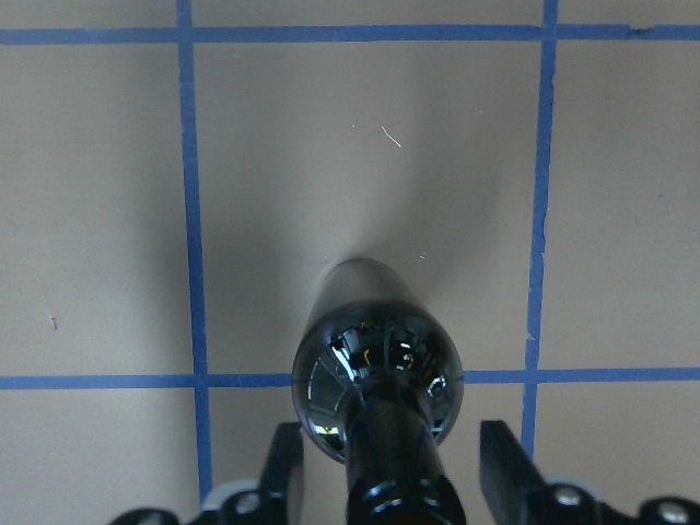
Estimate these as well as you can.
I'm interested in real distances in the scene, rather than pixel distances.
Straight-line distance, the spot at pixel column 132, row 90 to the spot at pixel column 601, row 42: 31.4 cm.
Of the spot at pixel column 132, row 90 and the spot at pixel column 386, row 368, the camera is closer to the spot at pixel column 386, row 368.
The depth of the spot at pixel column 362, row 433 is 15.3 cm.
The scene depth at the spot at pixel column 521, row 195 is 35.1 cm.
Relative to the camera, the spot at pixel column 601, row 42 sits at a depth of 33.6 cm.
